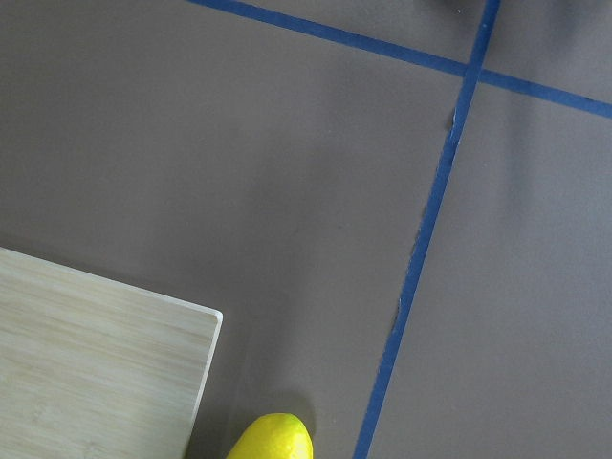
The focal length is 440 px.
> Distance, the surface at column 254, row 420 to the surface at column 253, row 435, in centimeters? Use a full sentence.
A string stretched from the surface at column 254, row 420 to the surface at column 253, row 435 would measure 3.4cm.
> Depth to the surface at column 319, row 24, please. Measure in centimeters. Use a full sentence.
Seen from the camera, the surface at column 319, row 24 lies at a depth of 33.7cm.
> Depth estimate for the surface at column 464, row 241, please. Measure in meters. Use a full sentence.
The depth of the surface at column 464, row 241 is 0.332m.
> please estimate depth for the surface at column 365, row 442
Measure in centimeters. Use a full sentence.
Measured from the camera, the surface at column 365, row 442 is 33.4cm away.
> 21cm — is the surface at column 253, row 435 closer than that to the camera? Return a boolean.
false
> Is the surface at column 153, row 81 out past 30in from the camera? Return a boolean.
false
